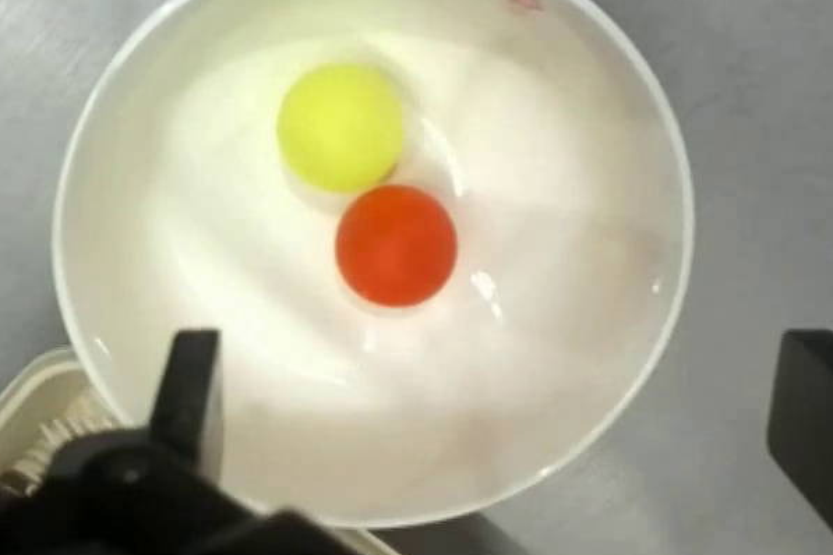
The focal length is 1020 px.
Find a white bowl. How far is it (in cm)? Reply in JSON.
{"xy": [557, 188], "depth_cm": 32.2}
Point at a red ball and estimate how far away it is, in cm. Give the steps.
Location: (396, 247)
Edges: (396, 184), (396, 308)
Apparent span = 308 - 184 = 124 px
True span ≈ 3.9 cm
Depth = focal length * true span / apparent span = 1020 * 3.9 / 124 = 32.1 cm
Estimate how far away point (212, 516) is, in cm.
10.7
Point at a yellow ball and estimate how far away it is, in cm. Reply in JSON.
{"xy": [341, 127], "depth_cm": 30.5}
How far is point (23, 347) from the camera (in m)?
0.381
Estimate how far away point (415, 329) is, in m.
0.349
